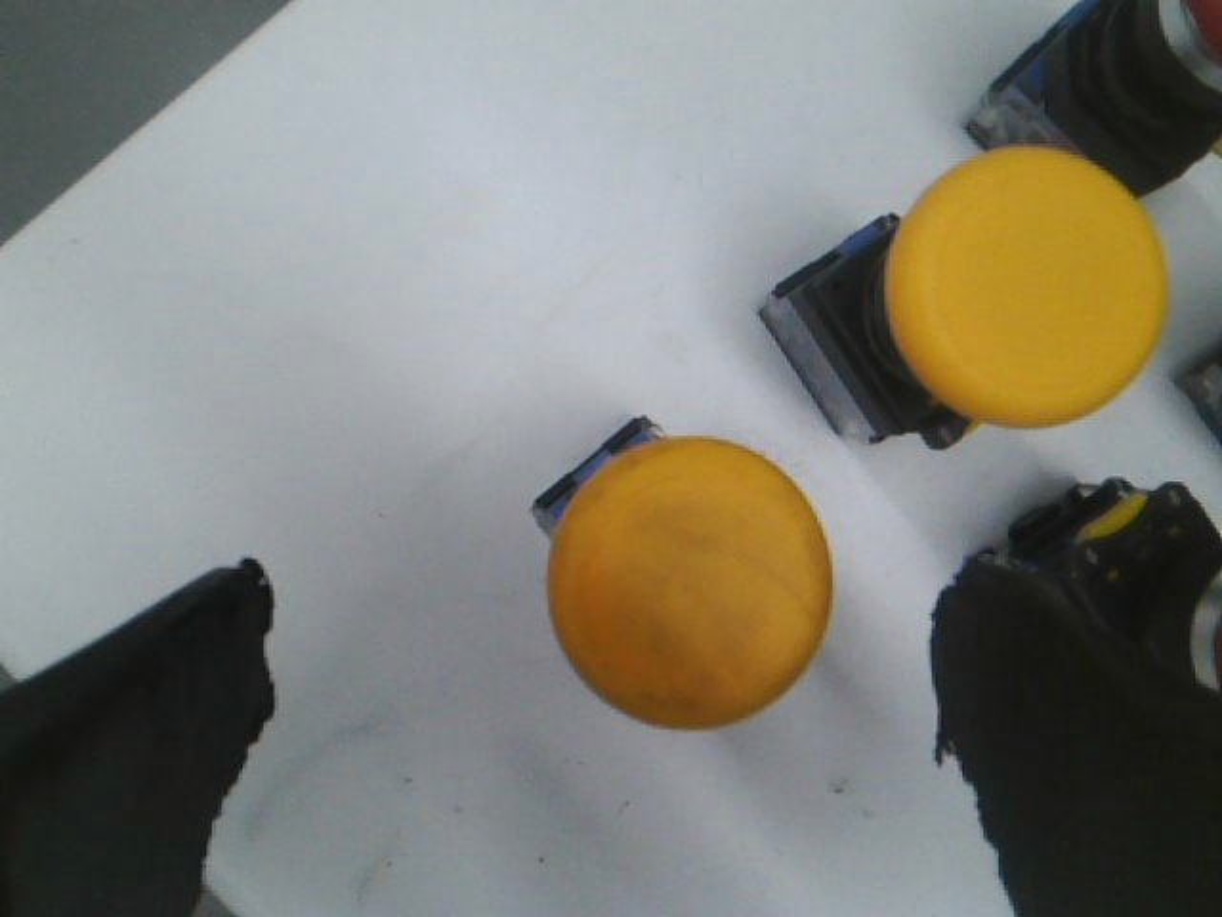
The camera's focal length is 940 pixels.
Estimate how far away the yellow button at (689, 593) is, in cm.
12.1
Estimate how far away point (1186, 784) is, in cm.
6.9
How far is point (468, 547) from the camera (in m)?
0.20
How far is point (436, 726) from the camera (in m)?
0.19
